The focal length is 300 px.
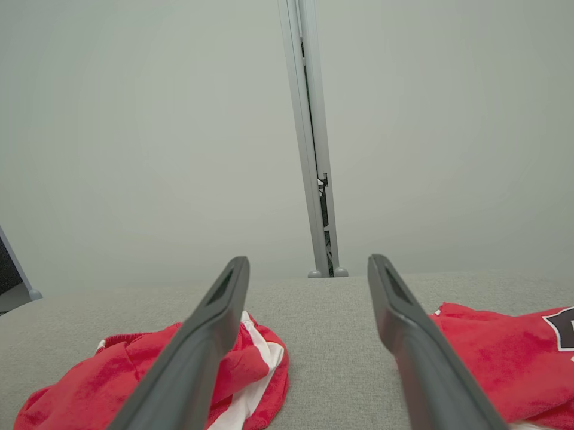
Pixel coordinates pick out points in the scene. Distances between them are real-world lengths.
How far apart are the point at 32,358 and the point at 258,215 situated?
502 mm

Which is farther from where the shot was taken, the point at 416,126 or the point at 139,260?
the point at 139,260

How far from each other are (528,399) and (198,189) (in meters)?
0.746

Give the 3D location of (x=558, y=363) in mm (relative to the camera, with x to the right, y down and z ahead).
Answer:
(222, 122, 223)

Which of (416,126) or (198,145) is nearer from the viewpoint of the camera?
(416,126)

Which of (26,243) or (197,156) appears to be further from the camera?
(26,243)

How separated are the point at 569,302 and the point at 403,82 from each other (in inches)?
19.67

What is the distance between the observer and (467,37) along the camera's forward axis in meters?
0.574

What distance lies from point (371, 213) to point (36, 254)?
40.91 inches

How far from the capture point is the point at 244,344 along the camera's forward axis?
296 mm

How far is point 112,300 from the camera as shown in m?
0.557

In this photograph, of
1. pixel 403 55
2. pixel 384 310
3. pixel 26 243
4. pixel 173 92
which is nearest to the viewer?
pixel 384 310

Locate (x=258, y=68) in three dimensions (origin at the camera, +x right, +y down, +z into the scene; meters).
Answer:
(-0.064, -0.332, 0.675)

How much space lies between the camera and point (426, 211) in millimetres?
703

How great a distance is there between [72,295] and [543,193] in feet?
3.415

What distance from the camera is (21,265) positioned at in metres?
0.990

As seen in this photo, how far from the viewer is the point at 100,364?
230 millimetres

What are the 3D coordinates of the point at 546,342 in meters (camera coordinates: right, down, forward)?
(0.230, 0.114, 0.244)

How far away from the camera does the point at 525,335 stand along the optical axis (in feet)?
0.822

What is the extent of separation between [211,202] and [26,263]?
702mm

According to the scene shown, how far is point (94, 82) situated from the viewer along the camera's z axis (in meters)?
0.752

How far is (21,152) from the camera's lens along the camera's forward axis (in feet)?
2.801

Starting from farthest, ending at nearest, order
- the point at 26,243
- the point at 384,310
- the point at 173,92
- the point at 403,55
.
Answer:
1. the point at 26,243
2. the point at 173,92
3. the point at 403,55
4. the point at 384,310
